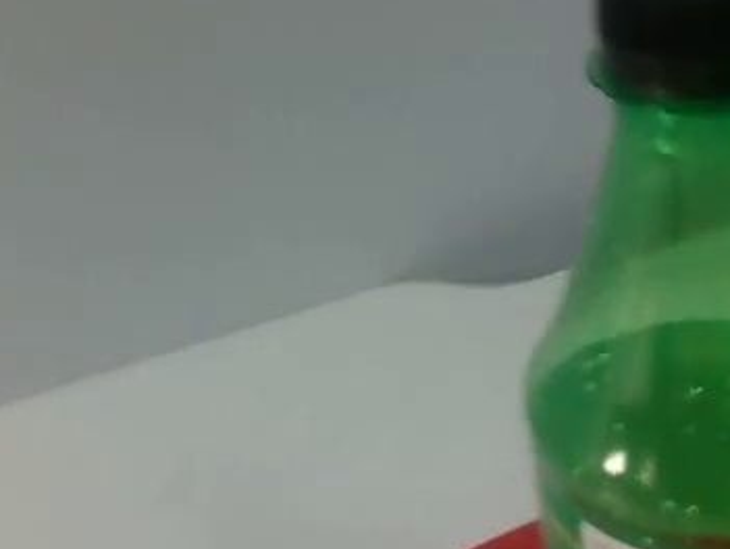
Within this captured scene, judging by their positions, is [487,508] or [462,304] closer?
[487,508]

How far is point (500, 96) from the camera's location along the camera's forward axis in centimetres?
51.8

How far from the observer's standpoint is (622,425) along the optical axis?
207 millimetres

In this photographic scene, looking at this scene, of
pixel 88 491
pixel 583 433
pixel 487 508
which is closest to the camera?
pixel 583 433

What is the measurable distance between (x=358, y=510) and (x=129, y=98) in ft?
0.558

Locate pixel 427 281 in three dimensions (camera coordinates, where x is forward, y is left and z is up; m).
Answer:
(0.546, -0.026, -0.003)

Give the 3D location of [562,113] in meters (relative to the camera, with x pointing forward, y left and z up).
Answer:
(0.533, -0.080, 0.066)

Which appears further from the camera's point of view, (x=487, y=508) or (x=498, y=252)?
(x=498, y=252)

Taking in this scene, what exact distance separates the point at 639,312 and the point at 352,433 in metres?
0.276

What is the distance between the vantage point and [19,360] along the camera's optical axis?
50.7 cm

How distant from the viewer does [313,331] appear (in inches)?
20.78

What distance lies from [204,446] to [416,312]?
4.25 inches

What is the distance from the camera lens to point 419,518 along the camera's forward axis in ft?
1.417

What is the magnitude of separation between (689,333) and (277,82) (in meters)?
0.303

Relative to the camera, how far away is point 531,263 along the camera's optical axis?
57.0 centimetres

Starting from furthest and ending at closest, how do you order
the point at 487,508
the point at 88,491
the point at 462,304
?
1. the point at 462,304
2. the point at 88,491
3. the point at 487,508

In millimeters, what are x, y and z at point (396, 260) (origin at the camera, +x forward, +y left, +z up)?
(544, -13, 6)

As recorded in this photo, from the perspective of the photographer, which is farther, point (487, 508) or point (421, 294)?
point (421, 294)

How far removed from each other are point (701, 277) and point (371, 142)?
0.320 m

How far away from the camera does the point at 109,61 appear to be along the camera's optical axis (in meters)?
0.453

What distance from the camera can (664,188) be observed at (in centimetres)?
18.9

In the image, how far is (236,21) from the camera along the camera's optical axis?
0.462 metres

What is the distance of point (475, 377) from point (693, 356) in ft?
0.946
